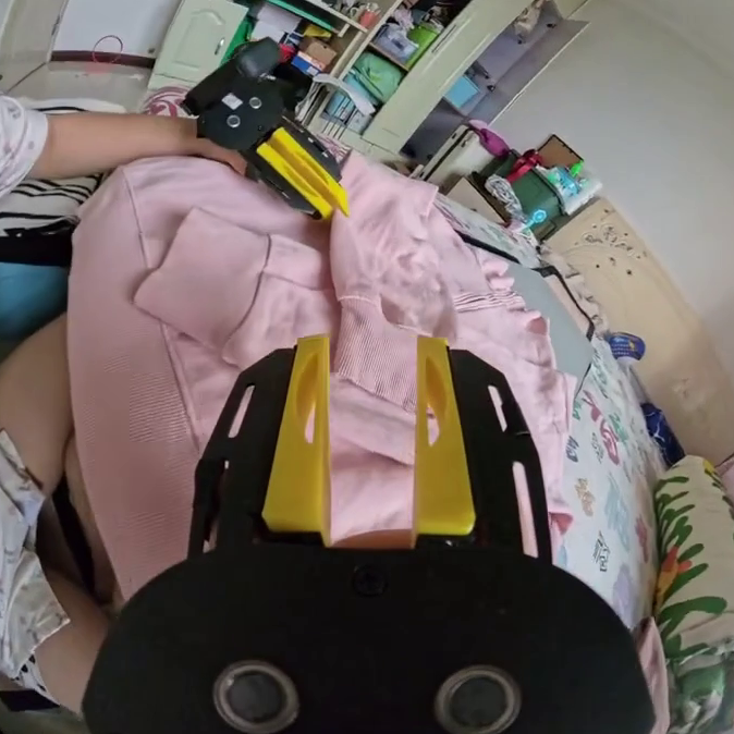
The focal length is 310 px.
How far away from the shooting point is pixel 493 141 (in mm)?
2361

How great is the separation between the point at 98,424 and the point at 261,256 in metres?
0.229

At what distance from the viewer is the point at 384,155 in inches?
122.78

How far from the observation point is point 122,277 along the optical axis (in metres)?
0.226

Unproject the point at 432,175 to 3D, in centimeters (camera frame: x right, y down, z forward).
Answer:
(70.5, -201.6, 281.5)

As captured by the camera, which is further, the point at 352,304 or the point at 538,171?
the point at 538,171

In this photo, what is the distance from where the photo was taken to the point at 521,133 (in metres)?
2.552

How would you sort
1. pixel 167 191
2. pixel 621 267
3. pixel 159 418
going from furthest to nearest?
pixel 621 267 → pixel 167 191 → pixel 159 418

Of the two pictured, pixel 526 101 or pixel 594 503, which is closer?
pixel 594 503

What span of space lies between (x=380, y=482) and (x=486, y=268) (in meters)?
0.762

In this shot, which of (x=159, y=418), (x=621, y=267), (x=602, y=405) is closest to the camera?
(x=159, y=418)

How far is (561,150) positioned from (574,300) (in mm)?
1823

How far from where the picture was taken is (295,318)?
309mm

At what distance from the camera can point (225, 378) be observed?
0.238 m

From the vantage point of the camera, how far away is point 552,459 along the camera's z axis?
460 mm

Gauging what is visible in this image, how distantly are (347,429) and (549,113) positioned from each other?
3982 mm

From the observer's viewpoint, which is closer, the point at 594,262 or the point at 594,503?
the point at 594,503

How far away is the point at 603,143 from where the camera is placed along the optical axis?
1.988 metres

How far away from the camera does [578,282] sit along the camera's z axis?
216.5 cm

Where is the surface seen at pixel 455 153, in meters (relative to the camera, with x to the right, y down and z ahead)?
(0.915, -2.170, 2.580)

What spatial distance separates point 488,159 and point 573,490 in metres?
3.232

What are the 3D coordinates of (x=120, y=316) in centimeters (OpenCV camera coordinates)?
(-21.4, -4.0, 21.2)

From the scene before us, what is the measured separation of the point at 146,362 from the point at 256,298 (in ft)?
0.394
